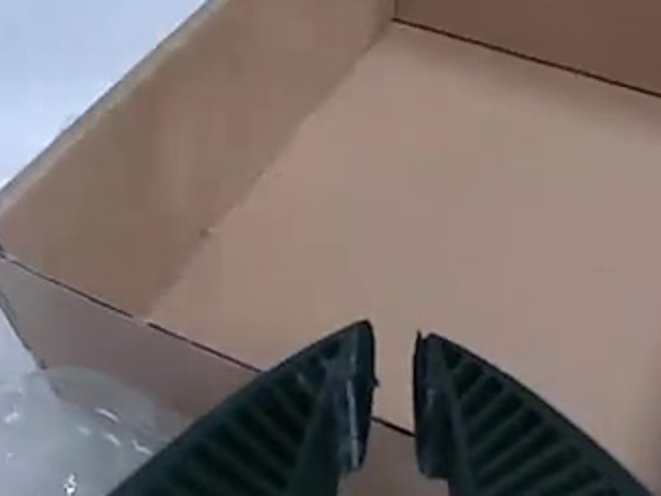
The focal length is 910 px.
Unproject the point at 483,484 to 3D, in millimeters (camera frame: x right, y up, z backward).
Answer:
(17, -27, -102)

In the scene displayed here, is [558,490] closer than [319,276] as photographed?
Yes

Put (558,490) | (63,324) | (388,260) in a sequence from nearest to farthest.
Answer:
(558,490) → (63,324) → (388,260)

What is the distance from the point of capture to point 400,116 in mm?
316

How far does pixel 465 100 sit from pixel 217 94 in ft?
0.328

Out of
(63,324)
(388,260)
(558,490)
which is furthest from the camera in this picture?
(388,260)

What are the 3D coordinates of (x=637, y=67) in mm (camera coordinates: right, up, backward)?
(109, 64, -315)

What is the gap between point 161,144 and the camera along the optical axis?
9.63 inches

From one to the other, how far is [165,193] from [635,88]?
17.4 centimetres

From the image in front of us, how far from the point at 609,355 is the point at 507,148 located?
87mm

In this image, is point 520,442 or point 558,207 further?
point 558,207

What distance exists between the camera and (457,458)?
0.110m

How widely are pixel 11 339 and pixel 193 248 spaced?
57 mm

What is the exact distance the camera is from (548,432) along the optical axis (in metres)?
0.109

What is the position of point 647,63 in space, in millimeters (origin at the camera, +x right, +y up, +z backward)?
(111, 65, -311)

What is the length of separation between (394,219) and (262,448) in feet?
0.586

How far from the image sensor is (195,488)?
10.2 centimetres

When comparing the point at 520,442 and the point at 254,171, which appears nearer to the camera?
the point at 520,442

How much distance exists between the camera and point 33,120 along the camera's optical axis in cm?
30.0

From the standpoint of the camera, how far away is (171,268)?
26.6cm

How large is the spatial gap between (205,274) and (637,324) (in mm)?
125

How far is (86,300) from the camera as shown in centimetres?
18.5

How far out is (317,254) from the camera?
0.274m
